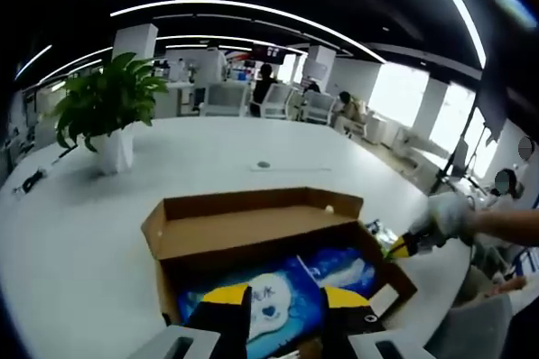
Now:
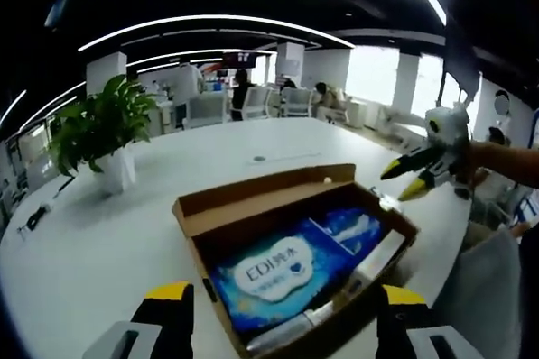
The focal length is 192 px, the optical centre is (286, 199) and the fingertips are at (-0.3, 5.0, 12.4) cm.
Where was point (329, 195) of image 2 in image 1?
[325, 231]
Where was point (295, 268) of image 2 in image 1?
[268, 312]
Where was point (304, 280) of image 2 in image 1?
[276, 326]
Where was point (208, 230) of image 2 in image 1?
[179, 255]
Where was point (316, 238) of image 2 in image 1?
[299, 281]
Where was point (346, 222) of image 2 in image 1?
[338, 265]
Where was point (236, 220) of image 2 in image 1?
[214, 249]
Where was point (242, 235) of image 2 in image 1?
[218, 262]
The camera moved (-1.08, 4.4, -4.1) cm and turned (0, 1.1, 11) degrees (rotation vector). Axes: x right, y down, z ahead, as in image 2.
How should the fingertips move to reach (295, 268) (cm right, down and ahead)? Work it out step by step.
Same point in image 1: (268, 312)
Lens distortion: too large to triangulate
Estimated depth ≈ 23.7 cm
Right of the camera ≈ 1.2 cm
Down from the camera ≈ 9.0 cm
Offset = (right, down, depth) - fingertips = (1.2, 9.0, 23.7) - (-0.3, 5.0, 12.4) = (1.5, 4.0, 11.3) cm
Would the fingertips close on that exact spot? no
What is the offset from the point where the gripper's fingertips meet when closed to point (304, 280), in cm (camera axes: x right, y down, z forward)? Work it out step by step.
Same point in image 1: (276, 326)
Lens distortion: too large to triangulate
Estimated depth ≈ 22.6 cm
Right of the camera ≈ 2.3 cm
Down from the camera ≈ 10.2 cm
Offset = (right, down, depth) - fingertips = (2.3, 10.2, 22.6) - (-0.3, 5.0, 12.4) = (2.6, 5.2, 10.2) cm
Would the fingertips close on that exact spot? no
